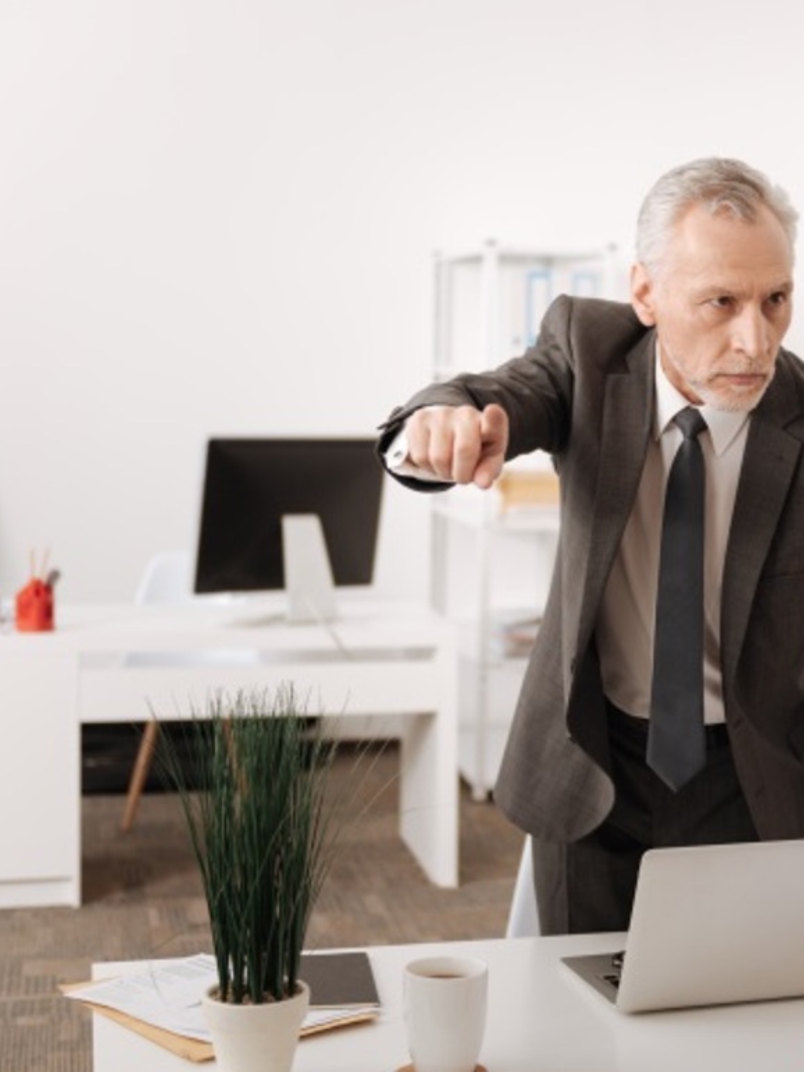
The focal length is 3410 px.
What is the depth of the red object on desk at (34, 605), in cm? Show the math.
Edge pixels: (34, 577), (34, 633)
True size: about 11.5 cm
Size in pixels = 633 - 577 = 56 px
Distance from the camera = focal length * true size / size in pixels = 3410 * 11.5 / 56 = 700.3 cm
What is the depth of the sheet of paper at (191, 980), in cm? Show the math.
Edge pixels: (64, 990), (378, 1011)
True size: about 32.4 cm
Size in pixels = sqrt((378 - 64)^2 + (1011 - 990)^2) = 315 px
Distance from the camera = focal length * true size / size in pixels = 3410 * 32.4 / 315 = 350.7 cm
